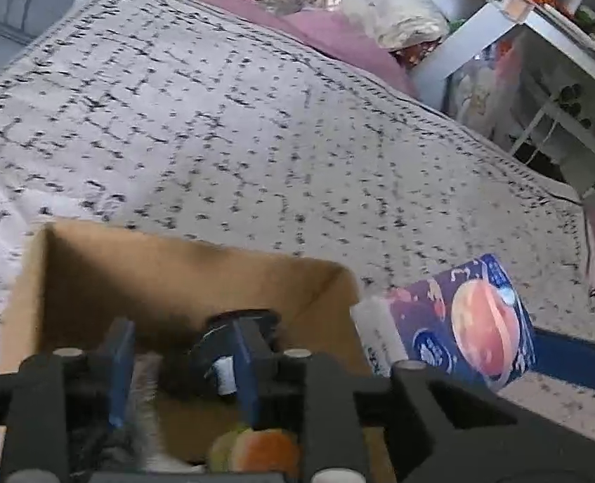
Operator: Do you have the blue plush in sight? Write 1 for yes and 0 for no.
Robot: 0
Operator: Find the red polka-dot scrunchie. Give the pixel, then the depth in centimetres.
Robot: No red polka-dot scrunchie in view.
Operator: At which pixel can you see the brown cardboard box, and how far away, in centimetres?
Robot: (178, 271), 24.1 centimeters
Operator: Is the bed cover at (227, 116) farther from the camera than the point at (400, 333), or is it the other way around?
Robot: bed cover at (227, 116)
